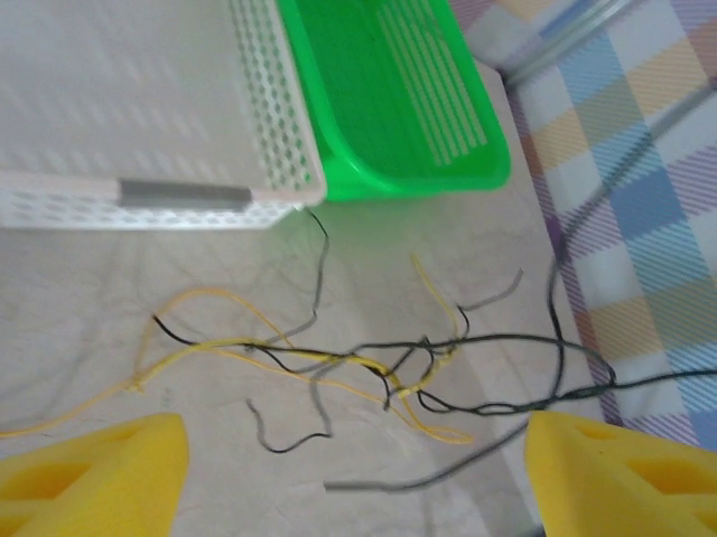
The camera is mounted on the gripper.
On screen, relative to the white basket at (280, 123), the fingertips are lower.
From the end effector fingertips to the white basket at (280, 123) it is 32.4 cm.
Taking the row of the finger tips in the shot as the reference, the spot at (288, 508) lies below it.
